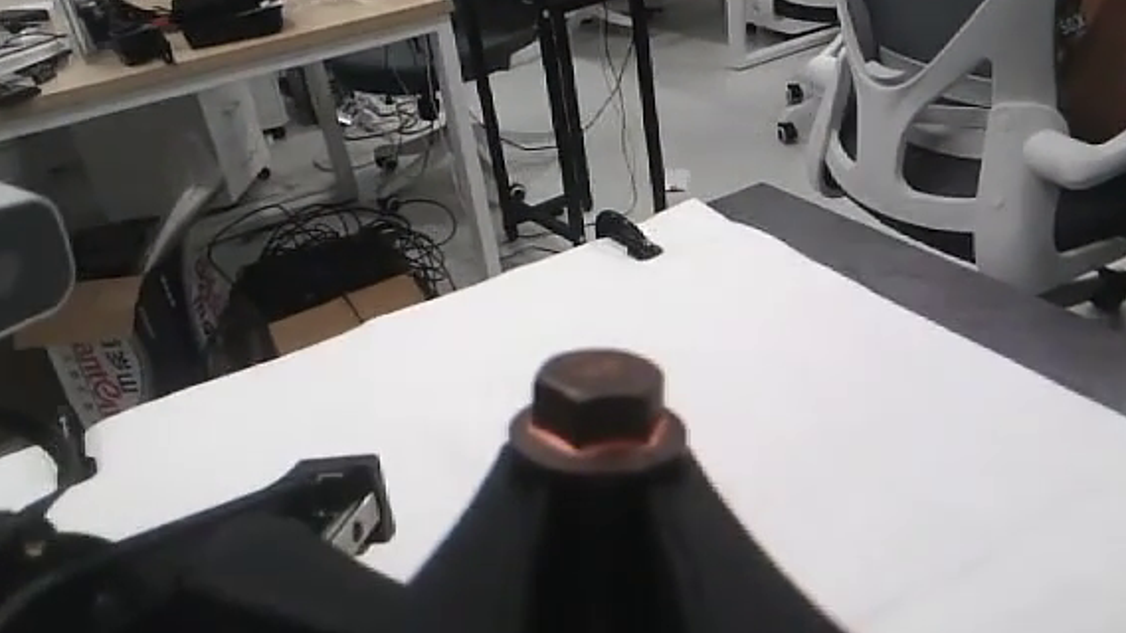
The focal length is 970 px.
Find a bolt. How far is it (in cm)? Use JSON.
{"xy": [598, 396], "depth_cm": 10.4}
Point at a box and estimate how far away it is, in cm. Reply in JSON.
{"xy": [117, 345], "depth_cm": 184.1}
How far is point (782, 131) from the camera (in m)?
2.873
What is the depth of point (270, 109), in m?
3.426
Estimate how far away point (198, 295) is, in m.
1.916
